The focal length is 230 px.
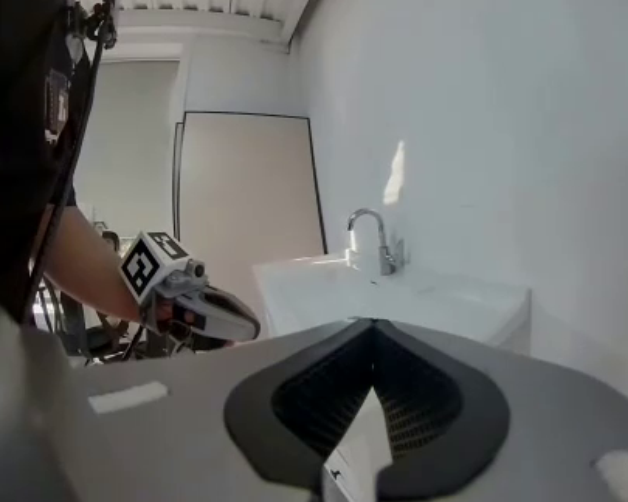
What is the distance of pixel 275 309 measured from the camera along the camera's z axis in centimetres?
71.6

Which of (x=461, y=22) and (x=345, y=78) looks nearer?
(x=461, y=22)

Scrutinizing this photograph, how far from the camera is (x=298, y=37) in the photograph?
1.730 metres

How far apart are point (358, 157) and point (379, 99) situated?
29.3 centimetres

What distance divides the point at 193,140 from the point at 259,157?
455 millimetres

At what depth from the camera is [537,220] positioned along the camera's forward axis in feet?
1.148

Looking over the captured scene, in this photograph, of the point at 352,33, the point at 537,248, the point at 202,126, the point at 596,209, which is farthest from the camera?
the point at 202,126

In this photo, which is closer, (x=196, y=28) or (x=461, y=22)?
(x=461, y=22)

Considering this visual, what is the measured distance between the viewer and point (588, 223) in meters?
0.245

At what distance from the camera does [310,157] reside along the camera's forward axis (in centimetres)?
163.2

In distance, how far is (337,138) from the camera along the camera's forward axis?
1231 millimetres

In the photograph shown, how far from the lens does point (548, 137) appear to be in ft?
0.914

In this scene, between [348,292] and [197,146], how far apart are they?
1.336m

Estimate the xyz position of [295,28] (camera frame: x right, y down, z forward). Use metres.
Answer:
(-0.315, -1.981, 1.609)

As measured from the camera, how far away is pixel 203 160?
4.706 feet

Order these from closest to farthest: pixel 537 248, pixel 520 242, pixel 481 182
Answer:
pixel 537 248
pixel 520 242
pixel 481 182

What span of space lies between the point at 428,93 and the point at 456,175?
29.5cm

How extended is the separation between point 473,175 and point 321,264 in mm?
865

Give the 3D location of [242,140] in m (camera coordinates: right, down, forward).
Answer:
(-0.513, -0.722, 1.504)

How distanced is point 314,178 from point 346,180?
49.1 centimetres

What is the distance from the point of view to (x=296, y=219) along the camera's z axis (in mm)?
1580

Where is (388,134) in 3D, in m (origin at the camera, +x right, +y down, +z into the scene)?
(0.274, -0.456, 0.799)

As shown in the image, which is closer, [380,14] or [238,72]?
[380,14]
